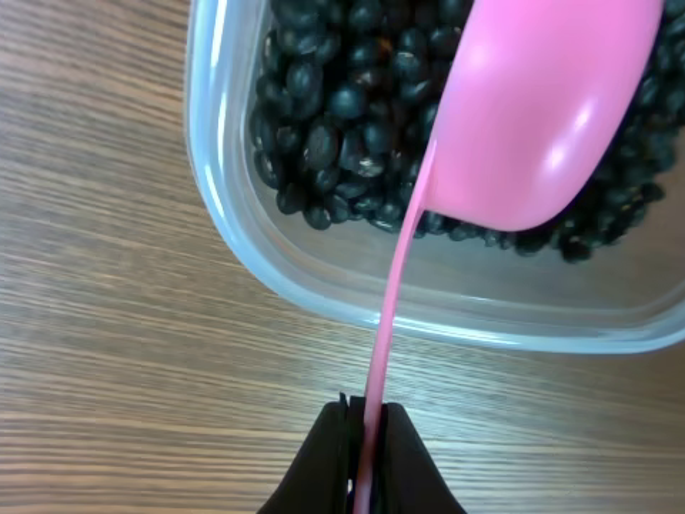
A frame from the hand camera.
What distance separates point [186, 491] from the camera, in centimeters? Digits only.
21.2
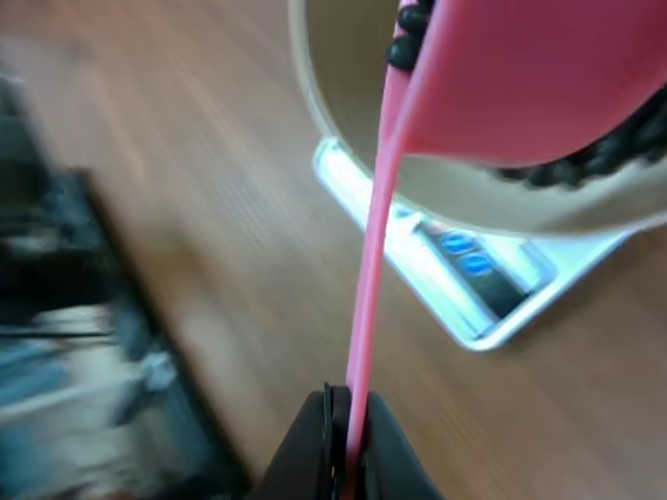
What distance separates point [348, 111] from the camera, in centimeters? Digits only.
16.9
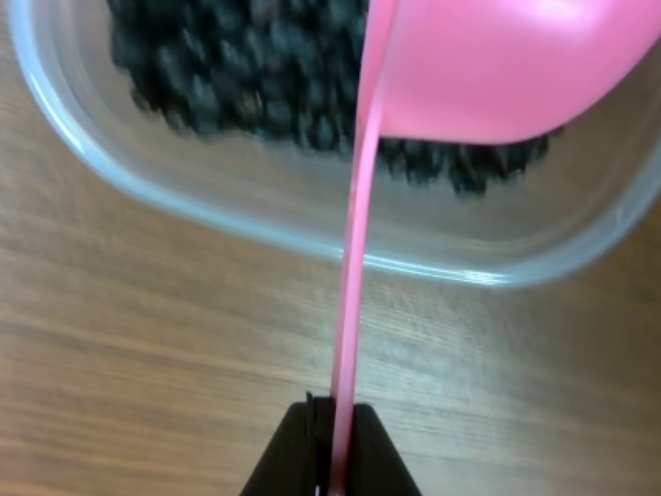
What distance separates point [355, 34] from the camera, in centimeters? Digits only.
13.4
